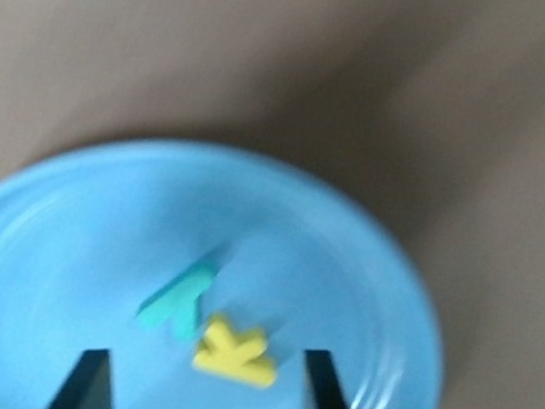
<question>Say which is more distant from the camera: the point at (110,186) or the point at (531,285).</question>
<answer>The point at (531,285)</answer>
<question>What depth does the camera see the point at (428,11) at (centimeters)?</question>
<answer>19.0 cm</answer>
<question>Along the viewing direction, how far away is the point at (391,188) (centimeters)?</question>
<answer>21.6 cm</answer>
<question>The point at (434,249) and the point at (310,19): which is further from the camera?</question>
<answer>The point at (434,249)</answer>
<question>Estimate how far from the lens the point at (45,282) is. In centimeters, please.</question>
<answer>21.8 cm</answer>
